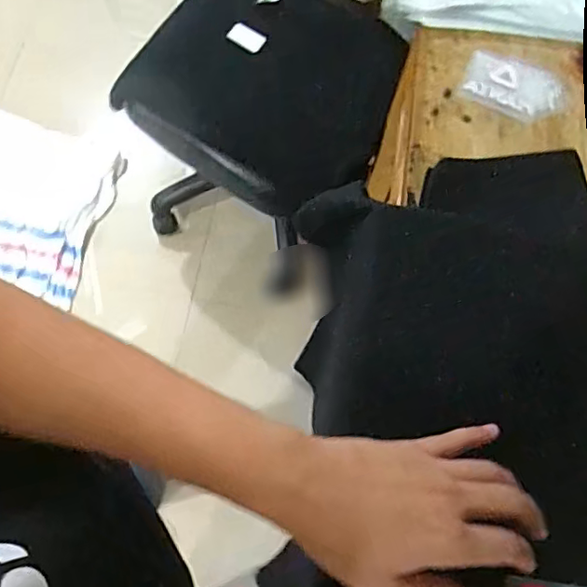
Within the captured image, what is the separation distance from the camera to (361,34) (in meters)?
1.093

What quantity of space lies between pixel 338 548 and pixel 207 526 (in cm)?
98.9

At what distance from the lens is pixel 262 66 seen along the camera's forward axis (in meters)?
1.117

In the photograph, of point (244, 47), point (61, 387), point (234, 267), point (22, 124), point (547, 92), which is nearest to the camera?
point (61, 387)

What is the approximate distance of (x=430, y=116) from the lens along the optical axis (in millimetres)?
640

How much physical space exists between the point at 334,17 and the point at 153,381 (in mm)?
988

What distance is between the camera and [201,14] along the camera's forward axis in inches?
43.09

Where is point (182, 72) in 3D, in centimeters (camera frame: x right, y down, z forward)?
(-21.5, -42.6, 112.4)

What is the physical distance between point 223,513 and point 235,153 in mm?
749

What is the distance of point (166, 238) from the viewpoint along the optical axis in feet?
4.809

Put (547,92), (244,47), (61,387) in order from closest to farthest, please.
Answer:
(61,387) → (547,92) → (244,47)

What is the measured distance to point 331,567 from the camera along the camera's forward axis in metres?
0.297

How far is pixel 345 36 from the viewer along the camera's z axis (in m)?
1.094

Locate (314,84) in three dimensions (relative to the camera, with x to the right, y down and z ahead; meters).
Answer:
(0.041, -0.407, 1.134)

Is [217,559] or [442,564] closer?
[442,564]

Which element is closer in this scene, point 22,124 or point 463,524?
point 463,524

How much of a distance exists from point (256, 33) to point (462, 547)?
1.024m

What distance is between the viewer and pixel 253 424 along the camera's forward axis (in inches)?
11.92

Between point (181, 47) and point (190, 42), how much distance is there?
0.020 meters

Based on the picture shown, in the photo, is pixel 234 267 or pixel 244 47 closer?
pixel 244 47

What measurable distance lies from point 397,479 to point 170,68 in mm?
1007

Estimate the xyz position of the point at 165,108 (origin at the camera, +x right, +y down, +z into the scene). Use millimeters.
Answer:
(-254, -366, 1155)

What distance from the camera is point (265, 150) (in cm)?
121.9
